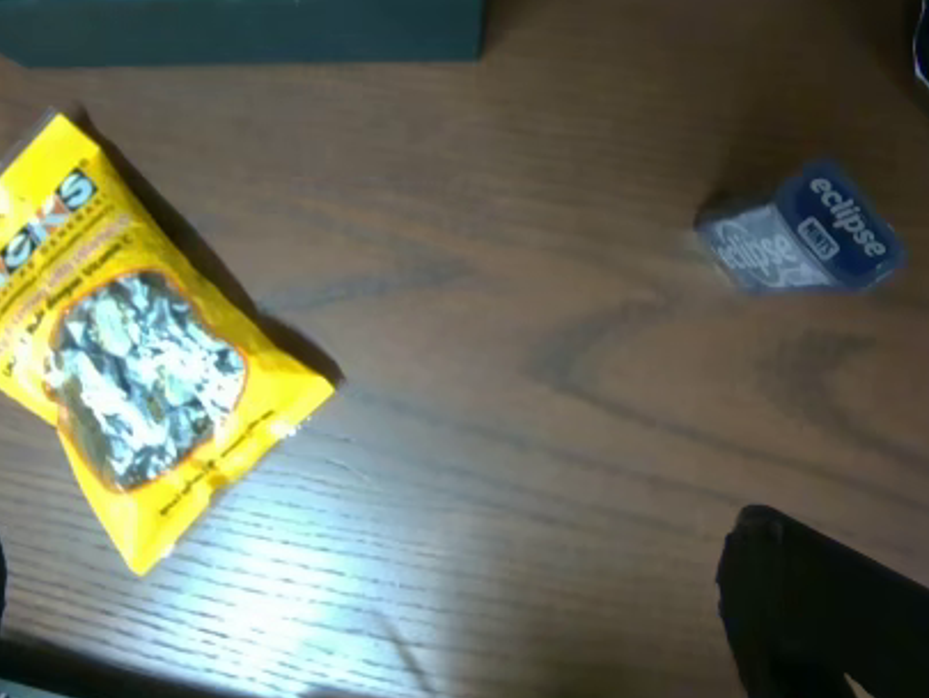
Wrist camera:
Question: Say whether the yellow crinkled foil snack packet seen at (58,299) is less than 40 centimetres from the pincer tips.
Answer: Yes

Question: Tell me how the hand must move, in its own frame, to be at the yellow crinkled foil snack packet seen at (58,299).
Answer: Left 12.0 centimetres, down 5.5 centimetres, forward 19.7 centimetres

